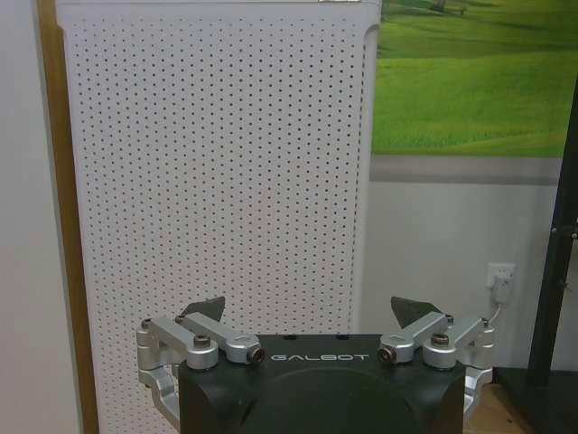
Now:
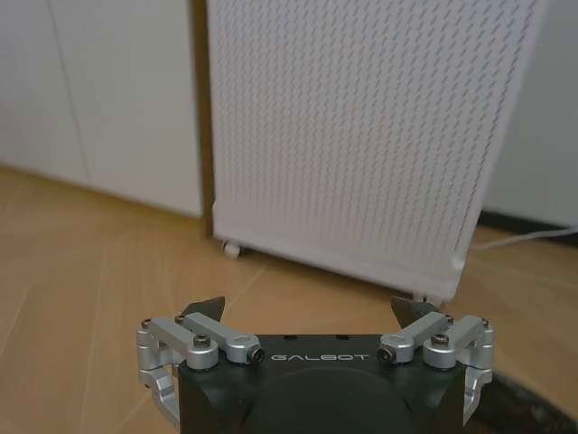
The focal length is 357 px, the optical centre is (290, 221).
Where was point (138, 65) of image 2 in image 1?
[2, 312]
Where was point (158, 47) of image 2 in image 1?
[27, 296]
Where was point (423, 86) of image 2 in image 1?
[287, 327]
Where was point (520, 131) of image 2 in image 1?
[370, 294]
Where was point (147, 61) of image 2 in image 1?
[14, 309]
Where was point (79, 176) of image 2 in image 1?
out of view
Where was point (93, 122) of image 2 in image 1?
out of view
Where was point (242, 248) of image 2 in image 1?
out of view
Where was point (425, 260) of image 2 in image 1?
out of view
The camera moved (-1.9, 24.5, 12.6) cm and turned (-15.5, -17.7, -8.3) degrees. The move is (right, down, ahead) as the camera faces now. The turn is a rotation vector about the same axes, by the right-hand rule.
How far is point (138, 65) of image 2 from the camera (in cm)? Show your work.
In image 1: (2, 312)
Lens distortion: small
With the camera's turn undone = (2, 312) rotated by (15.5, 17.7, 8.3) degrees = (153, 179)
Disparity in y = 179 − 65 = 114 px
Pixels from centre = 179 − 221 = -42 px
Depth = (focal length × move down − pixels from centre × move ahead) / disparity = (357 × 24.5 − (-42) × 12.6) / 114 = (8746.5 − (-529.2)) / 114 = 9275.7 / 114 = 81.4 cm
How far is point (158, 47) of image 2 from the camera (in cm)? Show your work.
In image 1: (27, 296)
Lens distortion: small
With the camera's turn undone = (27, 296) rotated by (15.5, 17.7, 8.3) degrees = (170, 169)
Disparity in y = 169 − 47 = 122 px
Pixels from centre = 169 − 221 = -52 px
Depth = (focal length × move down − pixels from centre × move ahead) / disparity = (357 × 24.5 − (-52) × 12.6) / 122 = (8746.5 − (-655.2)) / 122 = 9401.7 / 122 = 77.1 cm
